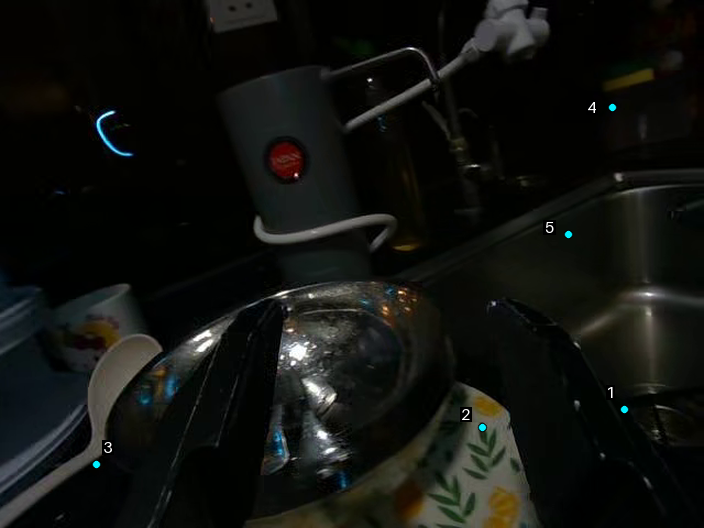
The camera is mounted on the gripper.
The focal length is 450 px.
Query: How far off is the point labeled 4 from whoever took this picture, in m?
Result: 0.790 m.
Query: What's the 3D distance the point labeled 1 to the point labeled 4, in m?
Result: 0.882 m.
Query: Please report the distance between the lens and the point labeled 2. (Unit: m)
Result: 0.244 m.
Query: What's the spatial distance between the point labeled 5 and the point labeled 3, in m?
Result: 0.630 m.
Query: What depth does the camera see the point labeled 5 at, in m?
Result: 0.657 m.
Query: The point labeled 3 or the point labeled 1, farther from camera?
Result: The point labeled 3.
